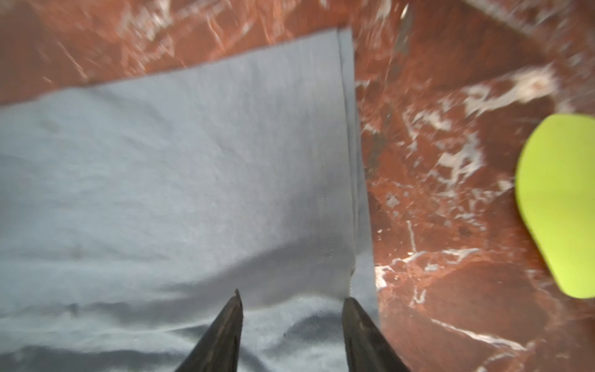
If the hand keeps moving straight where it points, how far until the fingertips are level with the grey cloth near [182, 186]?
Approx. 7.0 cm.
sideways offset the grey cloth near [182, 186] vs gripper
Around 7.3 cm left.
